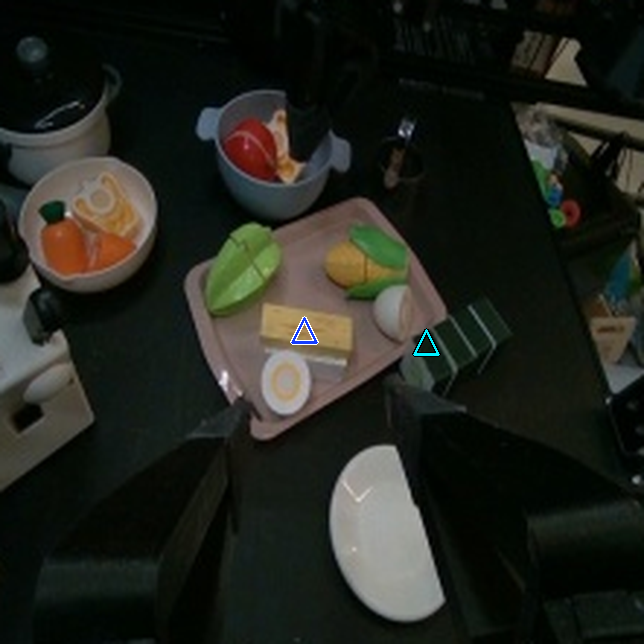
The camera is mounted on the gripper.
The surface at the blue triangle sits 379 millimeters from the camera.
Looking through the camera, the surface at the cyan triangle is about 389 millimeters away.
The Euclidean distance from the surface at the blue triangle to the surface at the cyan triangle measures 104 millimeters.
